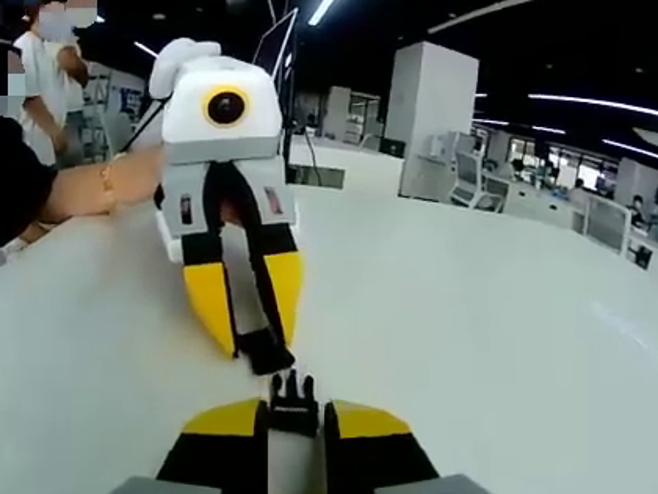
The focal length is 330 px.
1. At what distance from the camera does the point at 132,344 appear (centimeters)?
I'd estimate 16.4 cm.
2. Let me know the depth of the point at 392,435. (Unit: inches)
I'd say 3.3 in.
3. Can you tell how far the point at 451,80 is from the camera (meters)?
Maybe 3.677 m.
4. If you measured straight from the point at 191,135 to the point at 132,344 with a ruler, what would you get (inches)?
Looks like 5.2 in.
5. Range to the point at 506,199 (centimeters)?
The camera is 253.5 cm from the point at 506,199.
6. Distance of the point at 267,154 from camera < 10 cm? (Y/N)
N
